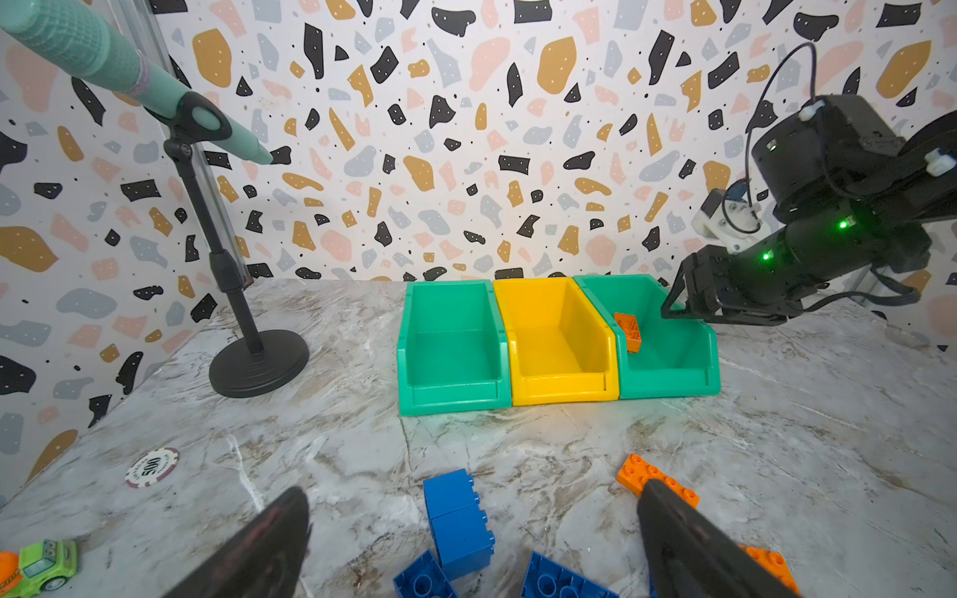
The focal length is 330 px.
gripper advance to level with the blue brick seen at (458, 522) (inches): 3.9
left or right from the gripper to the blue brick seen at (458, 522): left
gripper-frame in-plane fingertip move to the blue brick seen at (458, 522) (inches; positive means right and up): -0.4, -6.5
